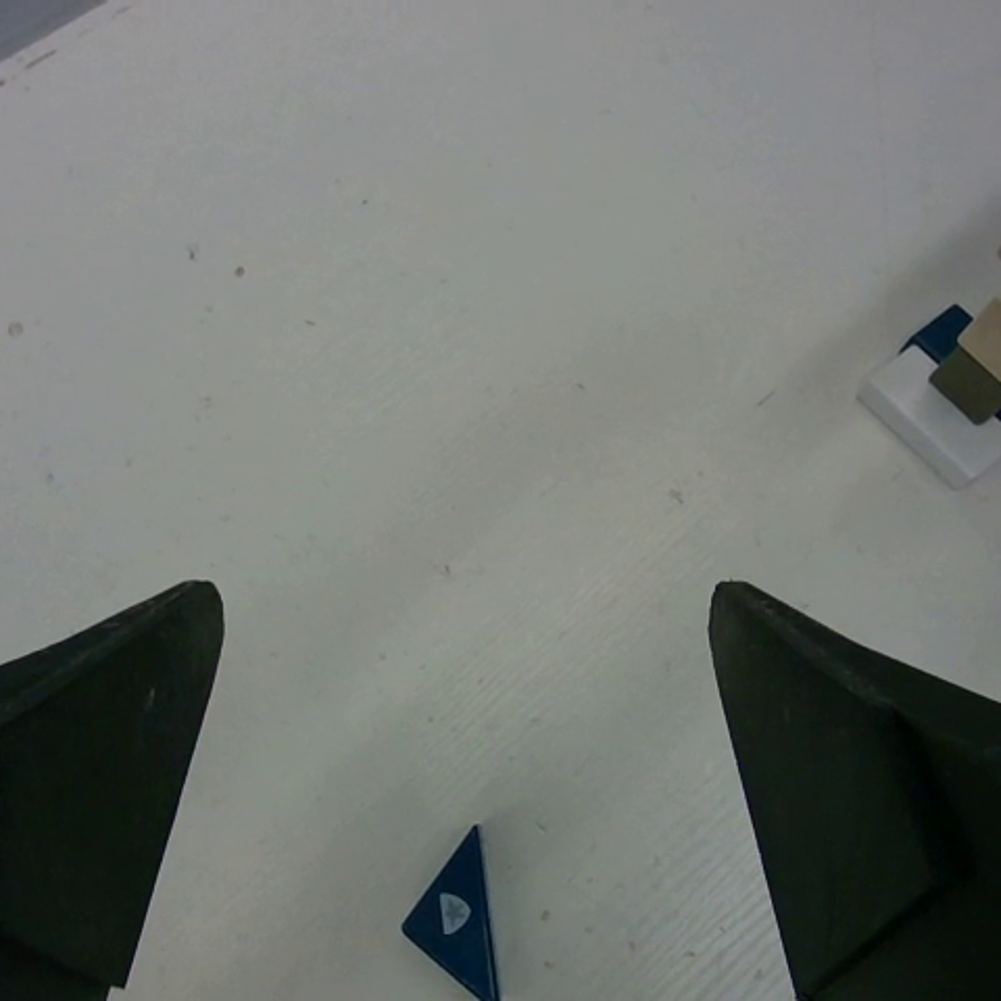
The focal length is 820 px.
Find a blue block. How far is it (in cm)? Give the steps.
Position in the image: (449, 922)
Opposite edges: (406, 923), (489, 913)
Span in the image = √((489 − 406)² + (923 − 913)²) = 84 px
True span ≈ 2.7 cm
Distance from the camera = focal length × true span ÷ span in the image = 820 × 2.7 ÷ 84 = 26.4 cm
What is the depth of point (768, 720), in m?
0.120
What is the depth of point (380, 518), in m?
0.345
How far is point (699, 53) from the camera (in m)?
0.439
